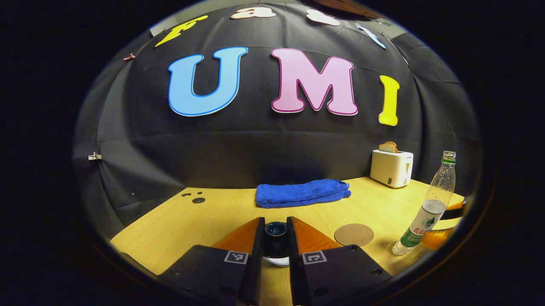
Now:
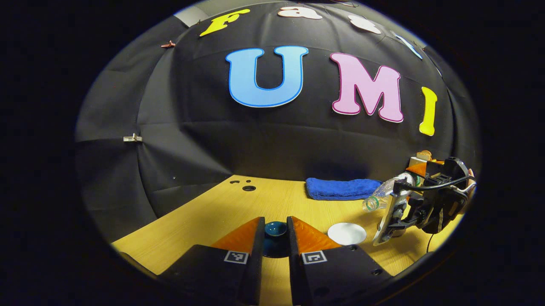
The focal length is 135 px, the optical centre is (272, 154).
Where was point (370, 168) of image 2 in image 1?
[327, 168]
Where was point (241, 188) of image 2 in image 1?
[191, 201]
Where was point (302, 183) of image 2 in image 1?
[254, 191]
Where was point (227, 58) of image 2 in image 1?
[169, 67]
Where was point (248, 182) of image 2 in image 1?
[199, 194]
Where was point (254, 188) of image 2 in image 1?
[204, 199]
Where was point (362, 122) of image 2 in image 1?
[309, 119]
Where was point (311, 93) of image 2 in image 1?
[249, 94]
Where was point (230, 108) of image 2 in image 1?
[172, 119]
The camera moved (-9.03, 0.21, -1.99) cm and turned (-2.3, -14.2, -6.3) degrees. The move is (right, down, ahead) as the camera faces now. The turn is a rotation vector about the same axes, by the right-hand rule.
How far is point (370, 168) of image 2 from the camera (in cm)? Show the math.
Same point in image 1: (327, 168)
Lens distortion: too large to triangulate
Estimated depth ≈ 46.9 cm
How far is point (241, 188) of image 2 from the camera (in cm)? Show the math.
Same point in image 1: (191, 201)
Lens distortion: too large to triangulate
Estimated depth ≈ 49.9 cm
